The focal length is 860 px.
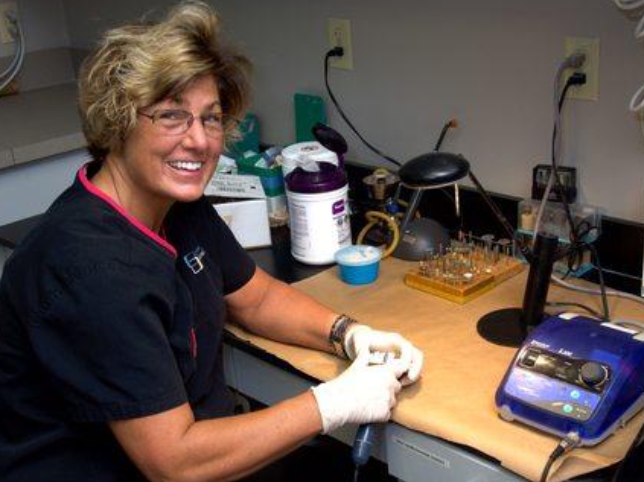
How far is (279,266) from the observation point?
175 centimetres

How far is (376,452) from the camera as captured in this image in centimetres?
131

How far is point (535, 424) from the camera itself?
113cm

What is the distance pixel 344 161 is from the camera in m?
2.08

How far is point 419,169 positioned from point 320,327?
0.31m

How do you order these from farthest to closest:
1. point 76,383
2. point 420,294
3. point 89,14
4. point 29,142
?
point 89,14 → point 29,142 → point 420,294 → point 76,383

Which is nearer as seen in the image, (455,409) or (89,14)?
(455,409)

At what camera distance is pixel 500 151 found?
69.5 inches

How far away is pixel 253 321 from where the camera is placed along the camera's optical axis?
1.50 metres

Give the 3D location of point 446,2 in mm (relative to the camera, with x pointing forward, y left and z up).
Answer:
(1761, -258, 495)

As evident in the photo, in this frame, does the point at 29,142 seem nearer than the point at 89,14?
Yes

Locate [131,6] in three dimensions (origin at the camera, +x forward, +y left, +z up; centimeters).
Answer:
(259, 57, 71)

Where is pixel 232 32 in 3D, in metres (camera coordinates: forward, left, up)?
(2.27, 0.24, 0.55)

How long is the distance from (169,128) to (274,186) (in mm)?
698

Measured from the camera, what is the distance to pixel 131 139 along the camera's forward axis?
4.04 feet

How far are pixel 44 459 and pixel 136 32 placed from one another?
63 cm

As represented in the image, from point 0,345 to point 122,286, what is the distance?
9.1 inches

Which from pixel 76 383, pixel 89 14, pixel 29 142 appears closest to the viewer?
pixel 76 383

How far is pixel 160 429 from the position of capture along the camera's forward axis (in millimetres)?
1152

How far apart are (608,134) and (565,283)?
0.96ft

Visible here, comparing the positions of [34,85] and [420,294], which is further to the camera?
[34,85]

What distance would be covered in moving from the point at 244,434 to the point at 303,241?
581 mm

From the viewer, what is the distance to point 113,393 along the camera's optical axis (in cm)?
113
